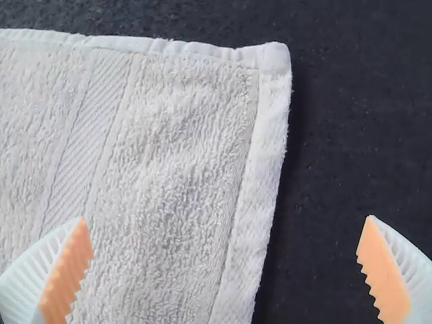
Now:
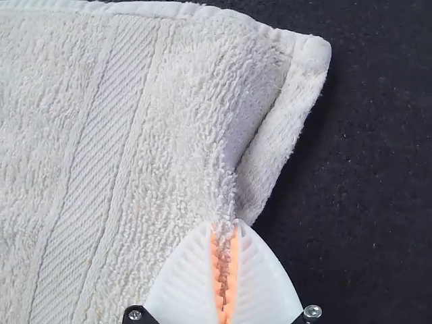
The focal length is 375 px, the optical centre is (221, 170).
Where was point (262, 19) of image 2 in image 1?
[230, 42]
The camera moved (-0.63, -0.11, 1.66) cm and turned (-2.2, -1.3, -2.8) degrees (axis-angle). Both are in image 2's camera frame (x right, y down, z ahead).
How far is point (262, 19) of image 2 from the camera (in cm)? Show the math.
Match in image 1: (230, 42)
Lens distortion: too large to triangulate
Depth by eye ~ 14.8 cm
